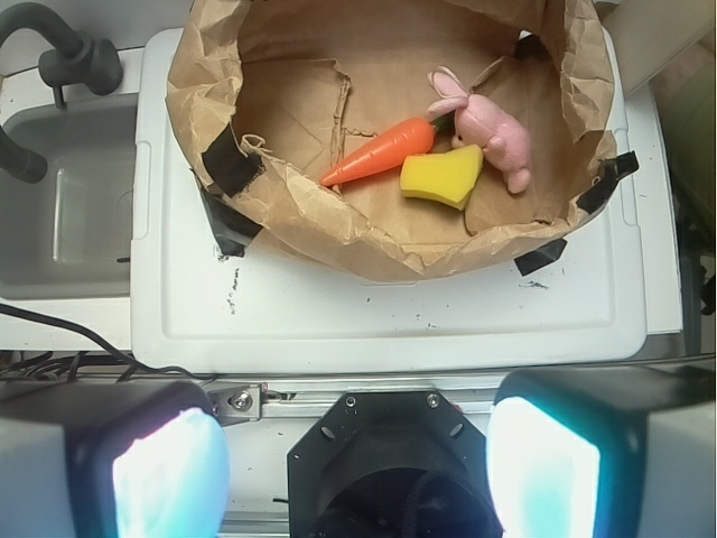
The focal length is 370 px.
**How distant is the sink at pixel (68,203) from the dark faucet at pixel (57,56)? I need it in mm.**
125

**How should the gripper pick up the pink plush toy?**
Grip it gently around the body rather than pulling it by the ears.

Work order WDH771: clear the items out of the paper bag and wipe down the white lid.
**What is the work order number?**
WDH771

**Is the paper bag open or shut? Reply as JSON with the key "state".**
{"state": "open"}

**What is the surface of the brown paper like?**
It is crinkled and creased all over.

